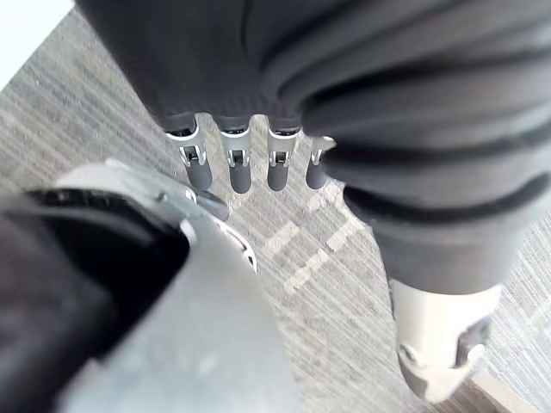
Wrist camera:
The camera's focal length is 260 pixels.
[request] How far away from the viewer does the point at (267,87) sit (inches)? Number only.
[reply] 3.0
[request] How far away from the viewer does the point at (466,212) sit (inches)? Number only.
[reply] 2.4
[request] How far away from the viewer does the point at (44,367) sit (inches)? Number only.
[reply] 2.5
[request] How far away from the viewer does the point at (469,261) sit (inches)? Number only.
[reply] 2.7
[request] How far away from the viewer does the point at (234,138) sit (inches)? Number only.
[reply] 6.9
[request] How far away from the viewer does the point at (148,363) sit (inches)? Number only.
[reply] 2.6
